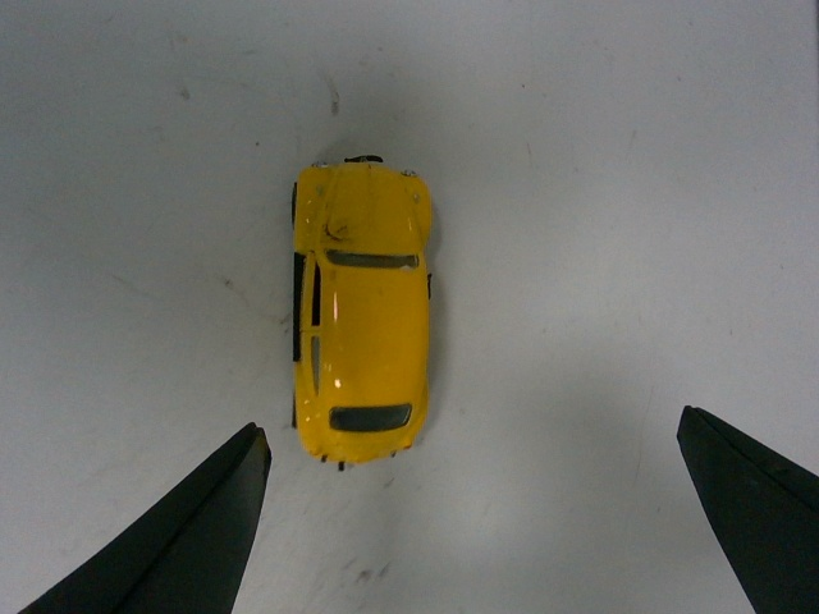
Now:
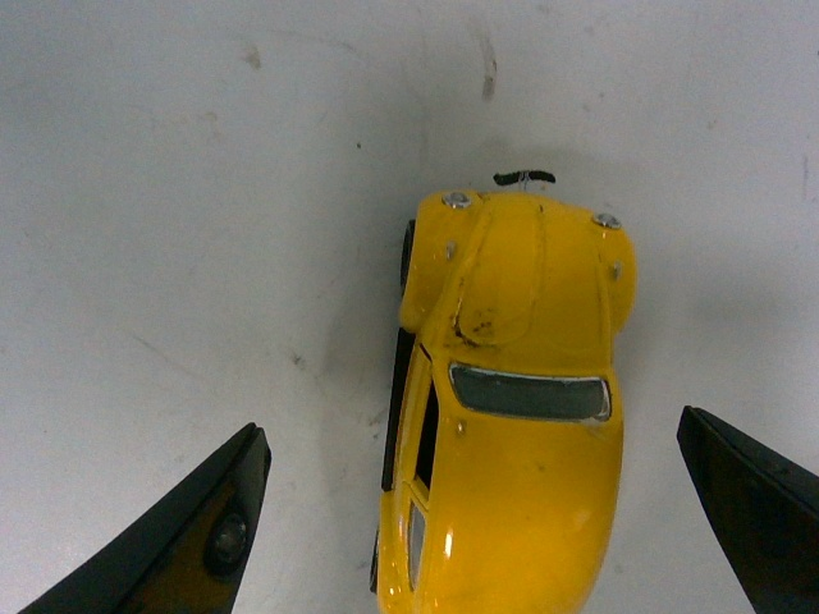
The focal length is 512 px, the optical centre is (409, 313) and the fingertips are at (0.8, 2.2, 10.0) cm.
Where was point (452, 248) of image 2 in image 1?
[319, 189]
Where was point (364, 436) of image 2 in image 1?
[277, 332]
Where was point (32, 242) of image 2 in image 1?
[32, 213]
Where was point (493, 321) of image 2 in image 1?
[347, 225]
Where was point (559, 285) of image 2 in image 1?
[384, 205]
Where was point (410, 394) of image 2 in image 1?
[304, 283]
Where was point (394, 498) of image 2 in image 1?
[302, 354]
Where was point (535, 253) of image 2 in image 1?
[368, 188]
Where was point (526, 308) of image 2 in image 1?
[366, 217]
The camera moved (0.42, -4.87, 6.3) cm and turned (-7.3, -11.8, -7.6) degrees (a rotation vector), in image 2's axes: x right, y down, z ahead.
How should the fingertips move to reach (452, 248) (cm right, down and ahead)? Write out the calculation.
Match in image 1: (319, 189)
Lens distortion: small
With the camera's turn undone = (319, 189) rotated by (7.3, 11.8, 7.6) degrees = (446, 115)
Disparity in y = 115 - 248 = -133 px
Pixels from centre = 115 - 313 = -198 px
Depth = (focal length × move down - pixels from centre × move ahead) / disparity = (512 × (-4.87) - (-198) × 6.3) / (-133) = (-2493.44 - (-1247.4)) / (-133) = -1246.04 / (-133) = 9.4 cm
Right of the camera = (x - centre x) × depth / focal length = (452 - 409) × 9.4 / 512 = 0.8 cm
Down from the camera = (y - centre y) × depth / focal length = (248 - 313) × 9.4 / 512 = -1.2 cm
From the fingertips = (right, down, depth) - fingertips = (0.8, -1.2, 9.4) - (0.8, 2.2, 10.0) = (0.0, -3.4, -0.6) cm
Between the fingers? no
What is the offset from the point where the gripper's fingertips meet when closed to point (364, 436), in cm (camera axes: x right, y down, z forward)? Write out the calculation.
Match in image 1: (277, 332)
Lens distortion: small
With the camera's turn undone = (277, 332) rotated by (7.3, 11.8, 7.6) degrees = (388, 257)
Disparity in y = 257 - 436 = -179 px
Pixels from centre = 257 - 313 = -56 px
Depth = (focal length × move down - pixels from centre × move ahead) / disparity = (512 × (-4.87) - (-56) × 6.3) / (-179) = (-2493.44 - (-352.8)) / (-179) = -2140.64 / (-179) = 12.0 cm
Right of the camera = (x - centre x) × depth / focal length = (364 - 409) × 12.0 / 512 = -1.1 cm
Down from the camera = (y - centre y) × depth / focal length = (436 - 313) × 12.0 / 512 = 2.9 cm
From the fingertips = (right, down, depth) - fingertips = (-1.1, 2.9, 12.0) - (0.8, 2.2, 10.0) = (-1.9, 0.7, 2.0) cm
Between the fingers? maybe
